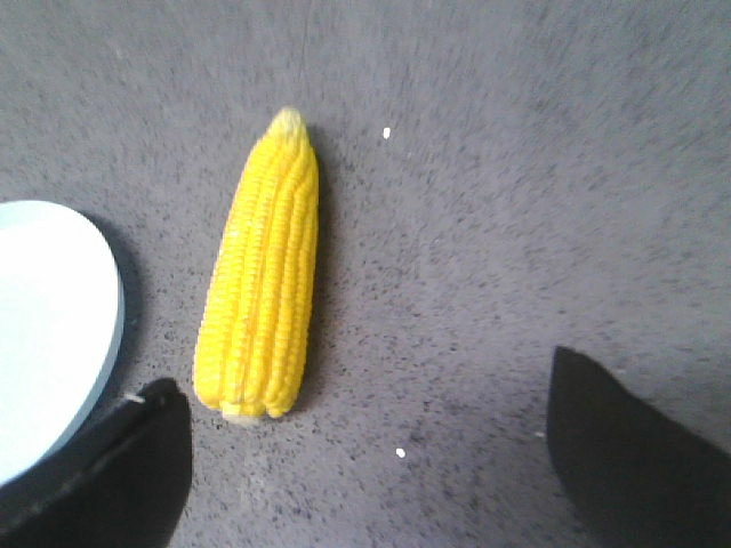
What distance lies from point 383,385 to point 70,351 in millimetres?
180

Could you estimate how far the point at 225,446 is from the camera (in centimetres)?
28.0

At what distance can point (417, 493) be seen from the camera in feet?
0.83

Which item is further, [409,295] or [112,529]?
[409,295]

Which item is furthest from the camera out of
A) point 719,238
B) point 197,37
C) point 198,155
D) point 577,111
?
point 197,37

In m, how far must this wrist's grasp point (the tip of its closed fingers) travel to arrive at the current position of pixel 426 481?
0.15

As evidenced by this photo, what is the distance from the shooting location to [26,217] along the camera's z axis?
35.8 centimetres

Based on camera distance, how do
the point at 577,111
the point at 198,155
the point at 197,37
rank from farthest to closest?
the point at 197,37, the point at 198,155, the point at 577,111

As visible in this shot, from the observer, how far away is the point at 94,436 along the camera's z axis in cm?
9.0

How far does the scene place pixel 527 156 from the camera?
1.051ft

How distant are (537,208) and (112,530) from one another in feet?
0.87

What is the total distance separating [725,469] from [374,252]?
9.58 inches

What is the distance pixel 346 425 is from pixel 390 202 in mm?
127

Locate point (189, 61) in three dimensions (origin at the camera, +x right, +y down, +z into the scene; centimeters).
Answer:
(-12.8, -14.8, 42.0)

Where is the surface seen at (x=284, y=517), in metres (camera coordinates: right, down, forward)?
(-0.035, 0.118, 0.259)

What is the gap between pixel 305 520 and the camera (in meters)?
0.26

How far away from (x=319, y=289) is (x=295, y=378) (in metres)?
0.06

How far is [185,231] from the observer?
34.7 cm

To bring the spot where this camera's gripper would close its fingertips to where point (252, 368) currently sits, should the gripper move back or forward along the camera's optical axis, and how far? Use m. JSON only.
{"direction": "forward", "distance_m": 0.130}

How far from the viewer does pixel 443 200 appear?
0.32 metres

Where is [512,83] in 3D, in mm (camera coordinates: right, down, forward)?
(92, -109, 347)

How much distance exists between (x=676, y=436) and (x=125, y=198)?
1.167 ft

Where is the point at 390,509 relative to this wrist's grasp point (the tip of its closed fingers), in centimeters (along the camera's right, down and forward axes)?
(1.0, 7.9, 13.5)

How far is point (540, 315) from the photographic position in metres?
0.28

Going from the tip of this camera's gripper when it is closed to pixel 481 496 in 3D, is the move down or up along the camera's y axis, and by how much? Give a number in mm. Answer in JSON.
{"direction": "down", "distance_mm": 70}

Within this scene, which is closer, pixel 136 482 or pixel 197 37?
pixel 136 482

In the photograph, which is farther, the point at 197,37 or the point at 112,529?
the point at 197,37
